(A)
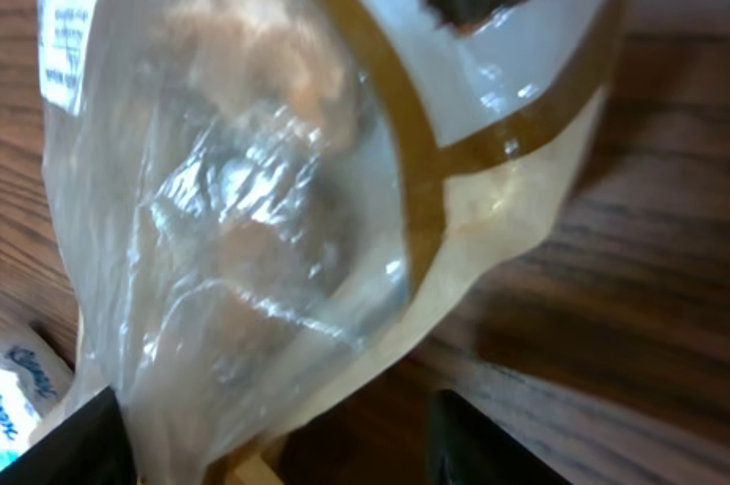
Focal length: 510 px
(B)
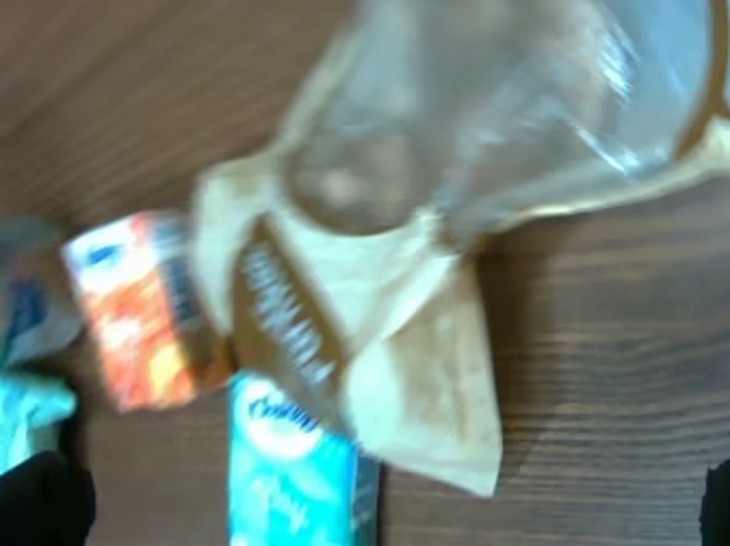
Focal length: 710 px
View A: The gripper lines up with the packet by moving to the left.
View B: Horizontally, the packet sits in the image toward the right.
